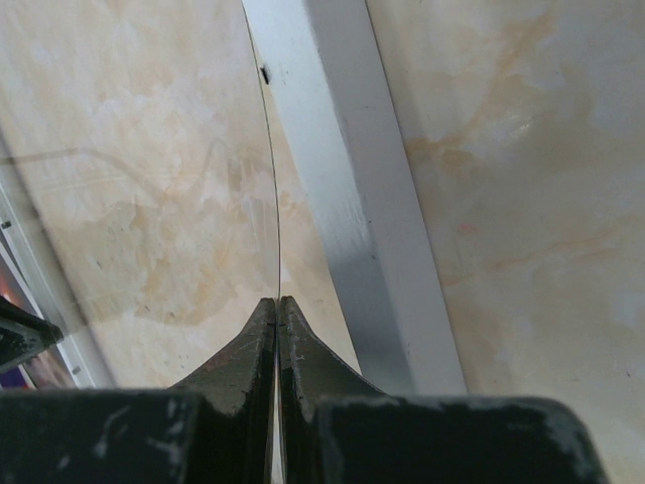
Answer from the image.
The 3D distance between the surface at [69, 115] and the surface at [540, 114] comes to 10 inches.
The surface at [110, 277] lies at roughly 11 inches from the camera.
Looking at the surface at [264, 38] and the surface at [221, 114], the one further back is the surface at [221, 114].
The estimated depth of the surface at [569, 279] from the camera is 4 inches.
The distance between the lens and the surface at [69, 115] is 9 inches.
